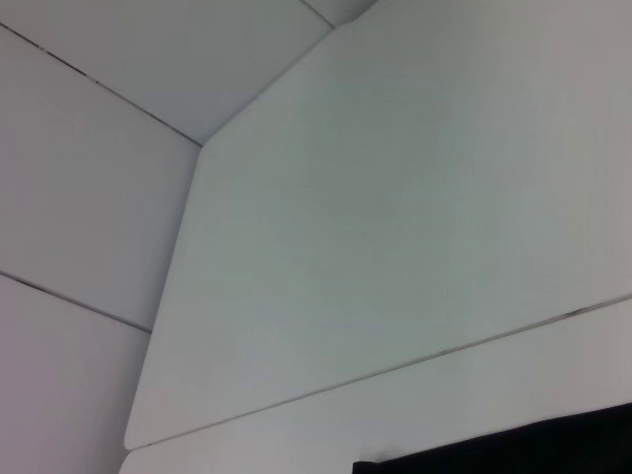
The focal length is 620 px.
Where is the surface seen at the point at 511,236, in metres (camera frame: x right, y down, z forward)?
(0.158, 0.000, 0.504)

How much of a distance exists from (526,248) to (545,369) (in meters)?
0.101

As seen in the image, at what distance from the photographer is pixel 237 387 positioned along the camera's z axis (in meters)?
0.735

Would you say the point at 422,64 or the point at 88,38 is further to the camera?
the point at 88,38

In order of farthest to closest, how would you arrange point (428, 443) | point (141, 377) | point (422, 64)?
1. point (141, 377)
2. point (422, 64)
3. point (428, 443)

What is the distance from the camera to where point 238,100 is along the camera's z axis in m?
1.118

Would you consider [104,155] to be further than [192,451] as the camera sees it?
Yes

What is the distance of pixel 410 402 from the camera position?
0.512 m

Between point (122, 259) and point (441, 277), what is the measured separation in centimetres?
65.5

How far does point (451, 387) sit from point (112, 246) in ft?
2.327

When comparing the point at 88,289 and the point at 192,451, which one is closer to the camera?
the point at 192,451

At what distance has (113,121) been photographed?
1.095m

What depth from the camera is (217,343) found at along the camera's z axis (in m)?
0.824

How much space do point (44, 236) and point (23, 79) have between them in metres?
0.252

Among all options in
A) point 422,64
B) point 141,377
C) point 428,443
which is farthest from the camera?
point 141,377

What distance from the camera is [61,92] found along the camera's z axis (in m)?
1.037

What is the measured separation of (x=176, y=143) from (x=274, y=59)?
0.272m

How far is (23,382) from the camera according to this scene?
0.886 m

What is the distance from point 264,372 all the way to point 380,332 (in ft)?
0.605

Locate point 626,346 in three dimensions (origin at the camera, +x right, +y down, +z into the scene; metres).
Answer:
(0.194, 0.069, 0.391)

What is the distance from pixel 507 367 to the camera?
1.484ft

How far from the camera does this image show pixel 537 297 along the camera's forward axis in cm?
45.9

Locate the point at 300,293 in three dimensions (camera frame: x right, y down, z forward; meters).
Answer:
(-0.018, 0.065, 0.717)
